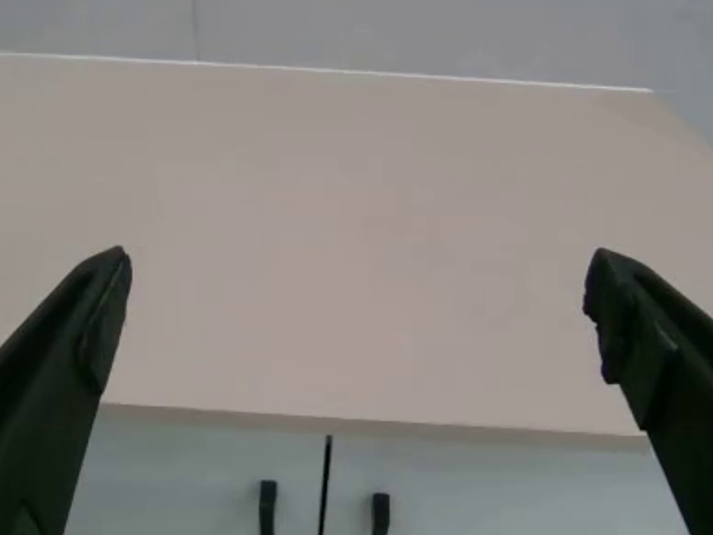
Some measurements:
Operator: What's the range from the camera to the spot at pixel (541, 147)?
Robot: 659 mm
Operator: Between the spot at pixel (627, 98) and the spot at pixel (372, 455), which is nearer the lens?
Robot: The spot at pixel (372, 455)
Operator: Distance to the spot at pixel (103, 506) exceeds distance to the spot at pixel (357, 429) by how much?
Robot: 83 mm
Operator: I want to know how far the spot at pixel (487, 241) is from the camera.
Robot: 523 mm
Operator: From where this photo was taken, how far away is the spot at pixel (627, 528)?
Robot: 460 mm
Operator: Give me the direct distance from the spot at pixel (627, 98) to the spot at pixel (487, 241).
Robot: 394 mm
